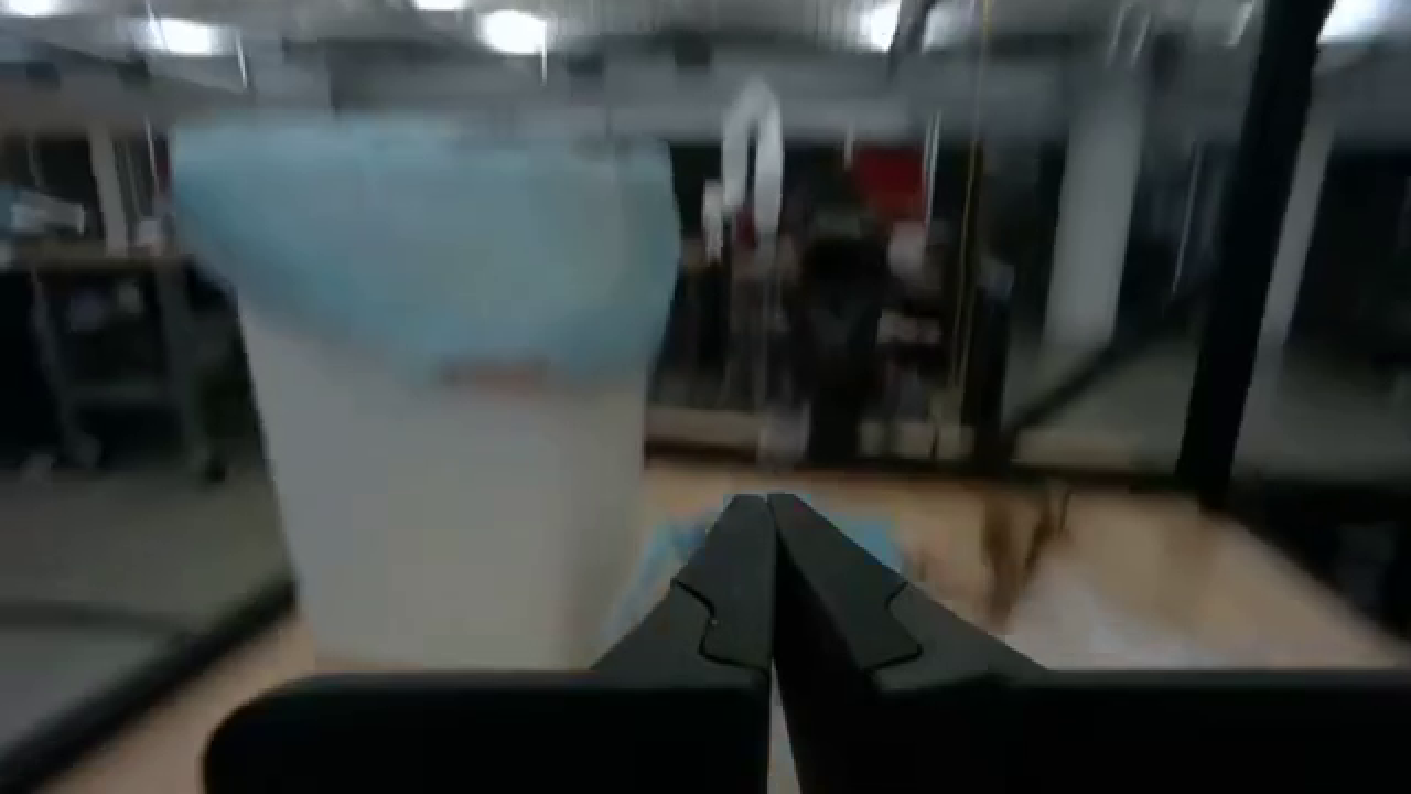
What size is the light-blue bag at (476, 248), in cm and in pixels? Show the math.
Real span ~ 24.7 cm
Endpoints: (183, 241), (677, 254)
Span in pixels = sqrt((677 - 183)**2 + (254 - 241)**2) = 494 px
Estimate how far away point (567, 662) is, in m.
0.41
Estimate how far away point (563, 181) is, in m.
0.33
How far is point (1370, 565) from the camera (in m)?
0.76
